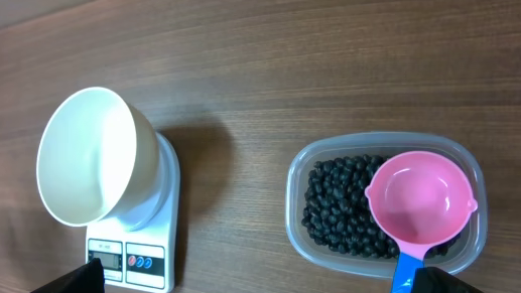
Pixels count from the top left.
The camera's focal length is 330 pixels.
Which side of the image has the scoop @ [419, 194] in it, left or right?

Right.

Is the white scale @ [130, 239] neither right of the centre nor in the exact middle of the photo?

Yes.

